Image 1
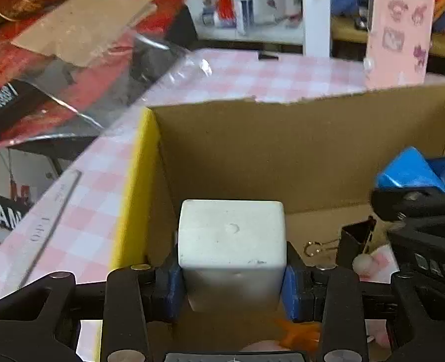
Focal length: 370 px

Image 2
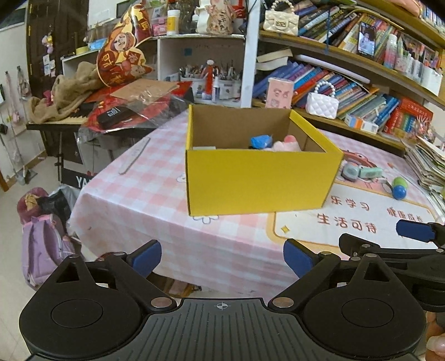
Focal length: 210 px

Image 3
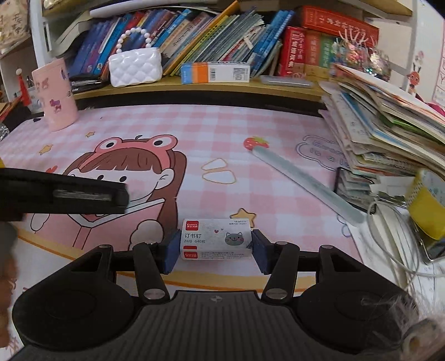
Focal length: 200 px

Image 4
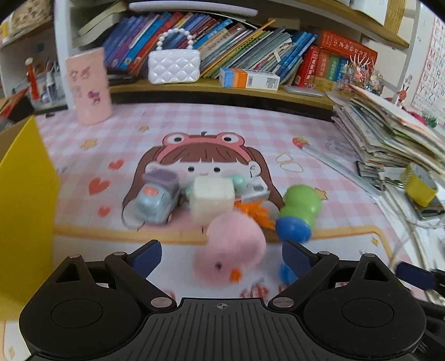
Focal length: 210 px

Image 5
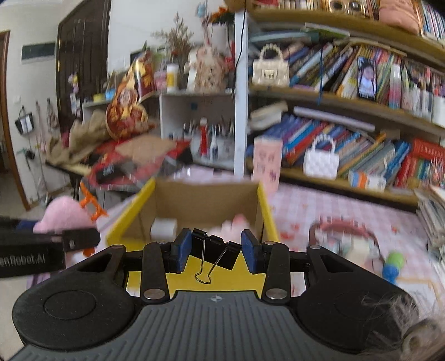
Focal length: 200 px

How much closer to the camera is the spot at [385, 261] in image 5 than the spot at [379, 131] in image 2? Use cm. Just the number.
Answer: 34.9
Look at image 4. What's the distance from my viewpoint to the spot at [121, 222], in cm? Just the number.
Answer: 22.2
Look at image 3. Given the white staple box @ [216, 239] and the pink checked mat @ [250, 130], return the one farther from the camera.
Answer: pink checked mat
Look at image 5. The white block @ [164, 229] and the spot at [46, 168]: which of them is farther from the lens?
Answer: spot at [46, 168]
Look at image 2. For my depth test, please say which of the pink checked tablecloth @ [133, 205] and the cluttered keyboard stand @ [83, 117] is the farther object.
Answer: cluttered keyboard stand
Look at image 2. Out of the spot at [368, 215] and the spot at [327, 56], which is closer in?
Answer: spot at [368, 215]
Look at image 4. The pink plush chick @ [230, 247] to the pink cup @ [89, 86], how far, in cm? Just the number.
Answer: 40.2
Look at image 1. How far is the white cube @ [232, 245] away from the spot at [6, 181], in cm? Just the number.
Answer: 118.6
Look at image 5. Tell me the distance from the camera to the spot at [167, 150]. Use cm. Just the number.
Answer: 81.3
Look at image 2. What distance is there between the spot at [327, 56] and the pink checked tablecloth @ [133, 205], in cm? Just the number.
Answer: 85.0
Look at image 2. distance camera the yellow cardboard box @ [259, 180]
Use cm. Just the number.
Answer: 29.5
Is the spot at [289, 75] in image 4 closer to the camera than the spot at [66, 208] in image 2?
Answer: yes
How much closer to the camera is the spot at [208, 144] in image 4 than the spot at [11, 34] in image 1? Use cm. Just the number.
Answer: 31.1
